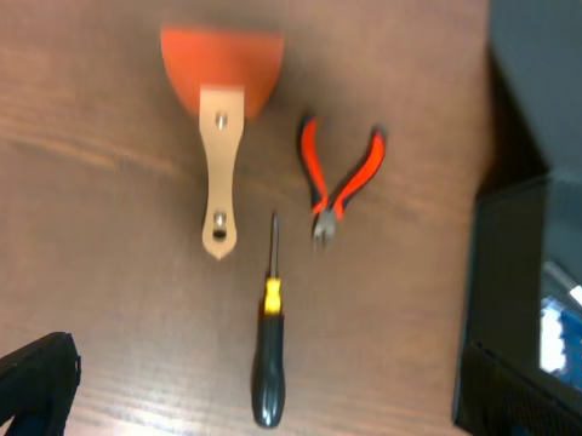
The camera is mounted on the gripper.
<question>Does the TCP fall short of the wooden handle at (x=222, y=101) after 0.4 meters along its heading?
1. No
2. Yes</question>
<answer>1</answer>
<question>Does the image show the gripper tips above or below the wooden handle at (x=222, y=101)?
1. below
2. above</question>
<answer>1</answer>
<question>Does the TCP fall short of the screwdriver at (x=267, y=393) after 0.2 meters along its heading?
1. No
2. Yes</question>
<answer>1</answer>
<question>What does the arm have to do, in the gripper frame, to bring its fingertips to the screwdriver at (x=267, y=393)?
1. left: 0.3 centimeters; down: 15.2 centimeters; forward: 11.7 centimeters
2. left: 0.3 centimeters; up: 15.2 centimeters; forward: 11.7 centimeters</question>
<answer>1</answer>
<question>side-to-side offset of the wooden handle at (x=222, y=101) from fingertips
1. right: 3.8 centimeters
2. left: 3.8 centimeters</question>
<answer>2</answer>
